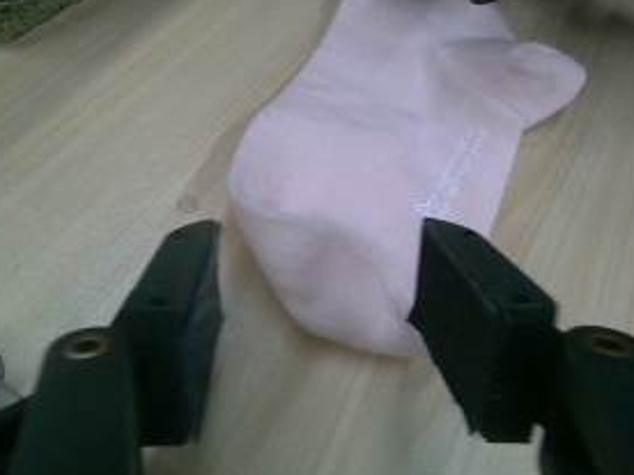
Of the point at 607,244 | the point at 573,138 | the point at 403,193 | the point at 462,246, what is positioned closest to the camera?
the point at 462,246

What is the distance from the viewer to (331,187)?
0.145m

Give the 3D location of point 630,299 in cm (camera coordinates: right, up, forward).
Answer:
(10.0, -2.0, 17.0)

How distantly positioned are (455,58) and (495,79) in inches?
0.66

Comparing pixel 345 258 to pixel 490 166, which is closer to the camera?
pixel 345 258

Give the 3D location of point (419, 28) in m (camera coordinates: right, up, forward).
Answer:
(0.040, 0.082, 0.197)

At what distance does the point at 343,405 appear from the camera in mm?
124

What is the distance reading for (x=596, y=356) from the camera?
2.67 inches

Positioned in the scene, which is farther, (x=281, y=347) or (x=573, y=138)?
(x=573, y=138)

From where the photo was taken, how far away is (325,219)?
13.8cm

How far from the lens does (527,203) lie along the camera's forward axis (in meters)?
0.177

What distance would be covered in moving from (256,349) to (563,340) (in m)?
0.073

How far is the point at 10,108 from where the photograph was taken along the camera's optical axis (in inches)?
5.26

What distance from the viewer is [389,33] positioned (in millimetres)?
197

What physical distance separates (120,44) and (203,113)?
0.124ft

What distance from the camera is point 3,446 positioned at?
6.0 cm

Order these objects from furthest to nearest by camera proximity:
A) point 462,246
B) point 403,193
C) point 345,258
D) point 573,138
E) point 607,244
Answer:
point 573,138, point 607,244, point 403,193, point 345,258, point 462,246

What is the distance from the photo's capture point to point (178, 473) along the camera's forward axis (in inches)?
4.14

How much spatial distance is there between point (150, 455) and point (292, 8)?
0.535 feet

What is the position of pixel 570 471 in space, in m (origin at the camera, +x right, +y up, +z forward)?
(0.033, -0.030, 0.068)

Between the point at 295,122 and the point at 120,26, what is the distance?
0.230 feet

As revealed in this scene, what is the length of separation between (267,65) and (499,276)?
0.400ft
